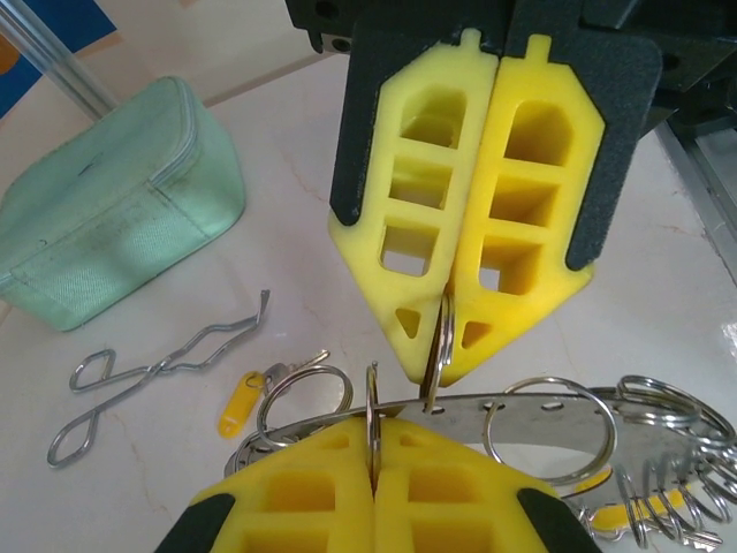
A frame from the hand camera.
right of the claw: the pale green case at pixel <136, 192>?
nope
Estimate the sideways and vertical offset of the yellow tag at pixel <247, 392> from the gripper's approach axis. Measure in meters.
left 0.089 m; down 0.141 m
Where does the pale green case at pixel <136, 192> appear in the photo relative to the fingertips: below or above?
above
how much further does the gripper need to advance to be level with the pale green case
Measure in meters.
0.325 m
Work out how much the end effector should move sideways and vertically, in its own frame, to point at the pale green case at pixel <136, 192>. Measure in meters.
left 0.213 m; down 0.036 m
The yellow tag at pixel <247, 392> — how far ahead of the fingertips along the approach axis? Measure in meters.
0.183 m
